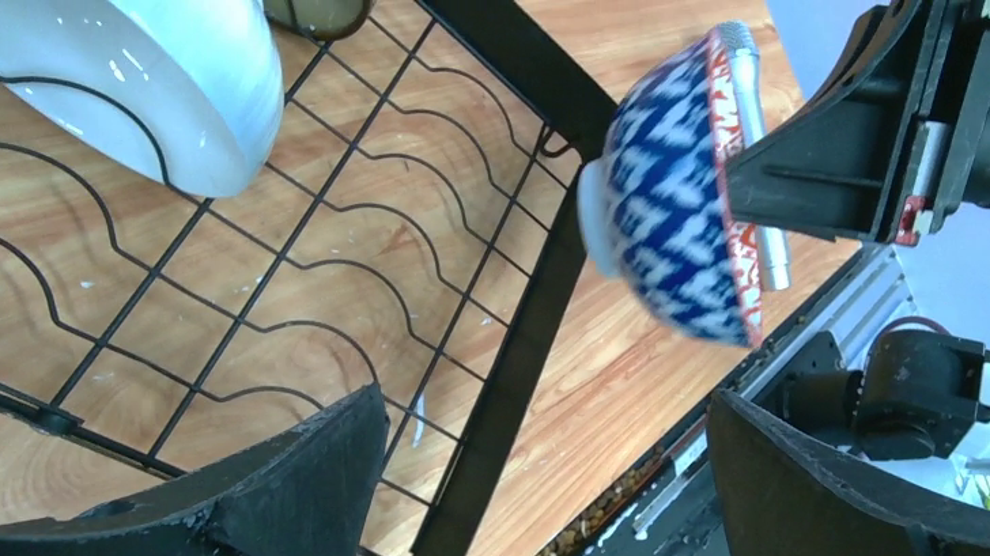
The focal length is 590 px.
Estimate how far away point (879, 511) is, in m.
0.077
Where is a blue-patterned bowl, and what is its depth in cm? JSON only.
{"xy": [667, 241], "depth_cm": 18.8}
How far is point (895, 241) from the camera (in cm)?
24.6
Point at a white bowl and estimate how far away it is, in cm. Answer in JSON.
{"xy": [178, 57], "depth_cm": 17.2}
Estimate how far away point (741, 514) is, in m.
0.123
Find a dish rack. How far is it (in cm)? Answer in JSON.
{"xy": [186, 316], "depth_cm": 26.6}
